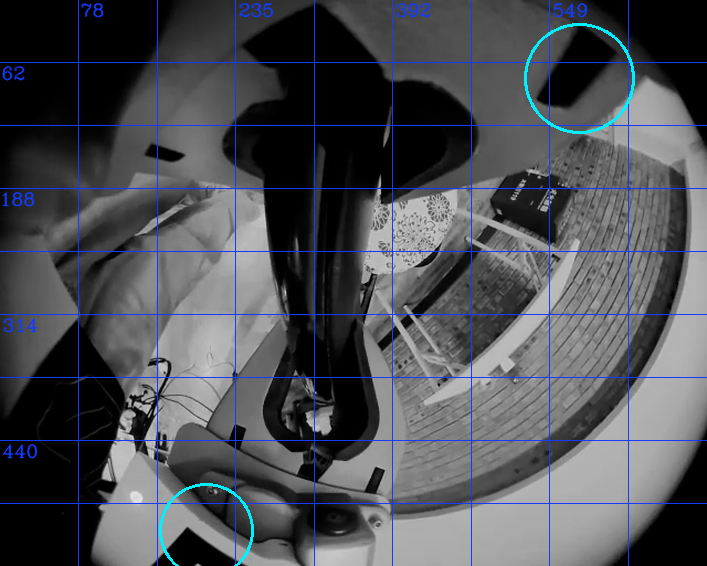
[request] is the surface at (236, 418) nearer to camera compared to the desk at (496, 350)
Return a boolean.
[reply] True
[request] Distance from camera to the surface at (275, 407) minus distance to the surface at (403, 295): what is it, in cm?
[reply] -122.0 cm, approximately.
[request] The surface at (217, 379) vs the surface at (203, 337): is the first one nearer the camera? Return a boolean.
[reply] False
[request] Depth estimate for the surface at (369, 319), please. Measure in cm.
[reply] 134.7 cm or so.
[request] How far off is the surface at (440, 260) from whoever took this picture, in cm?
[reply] Estimated at 119.8 cm.
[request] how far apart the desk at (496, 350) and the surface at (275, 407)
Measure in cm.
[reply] Close to 70.3 cm.
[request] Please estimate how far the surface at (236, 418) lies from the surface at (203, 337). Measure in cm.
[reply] Close to 145.9 cm.
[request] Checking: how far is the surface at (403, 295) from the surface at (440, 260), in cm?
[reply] It comes to 39.4 cm.
